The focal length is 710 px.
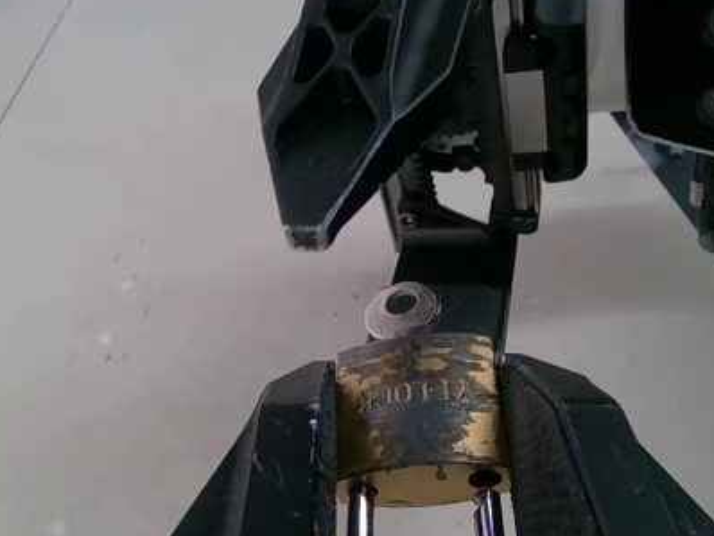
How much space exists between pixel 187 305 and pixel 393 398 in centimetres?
22.9

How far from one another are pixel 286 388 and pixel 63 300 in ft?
0.837

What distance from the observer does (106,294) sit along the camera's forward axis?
0.316m

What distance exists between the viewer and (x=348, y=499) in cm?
9.3

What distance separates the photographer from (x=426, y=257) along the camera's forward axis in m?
0.164

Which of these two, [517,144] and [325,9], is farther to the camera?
[517,144]

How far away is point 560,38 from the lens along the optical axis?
13.5cm

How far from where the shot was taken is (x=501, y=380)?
0.325ft

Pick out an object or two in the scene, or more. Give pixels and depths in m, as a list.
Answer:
- brass padlock [417, 420]: 0.092 m
- key [400, 309]: 0.112 m

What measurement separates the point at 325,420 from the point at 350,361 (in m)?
0.018

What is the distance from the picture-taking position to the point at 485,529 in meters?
0.090

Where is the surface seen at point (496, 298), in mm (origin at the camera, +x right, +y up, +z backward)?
(30, -7, -152)

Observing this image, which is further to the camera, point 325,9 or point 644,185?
point 644,185

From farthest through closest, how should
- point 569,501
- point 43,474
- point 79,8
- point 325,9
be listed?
point 79,8
point 43,474
point 325,9
point 569,501

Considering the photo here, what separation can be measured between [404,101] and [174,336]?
0.690ft

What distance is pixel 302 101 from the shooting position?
0.381 ft

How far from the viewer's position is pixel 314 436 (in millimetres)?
75

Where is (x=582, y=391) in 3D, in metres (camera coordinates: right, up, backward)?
(0.026, -0.014, -0.081)
